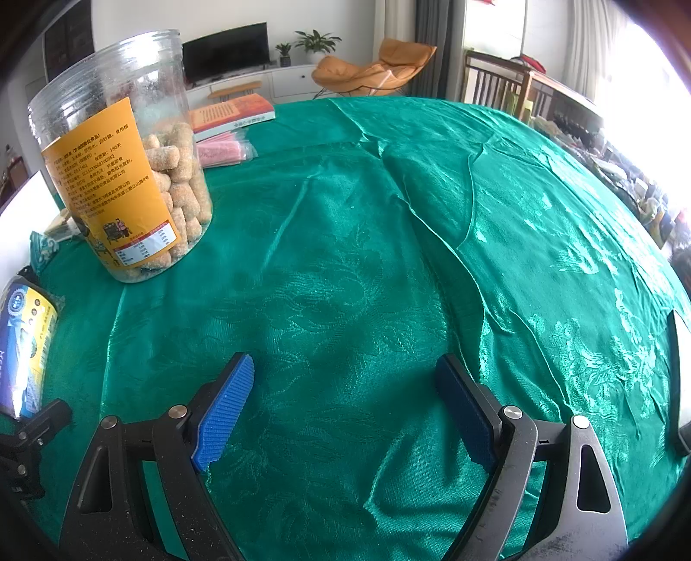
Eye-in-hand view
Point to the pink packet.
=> (222, 149)
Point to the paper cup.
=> I can't see the paper cup here.
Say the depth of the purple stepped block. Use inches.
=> I'd need a view that shows the purple stepped block, and this one doesn't.
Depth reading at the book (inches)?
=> I'd say 12.7 inches.
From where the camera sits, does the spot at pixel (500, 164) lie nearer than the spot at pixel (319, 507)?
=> nope
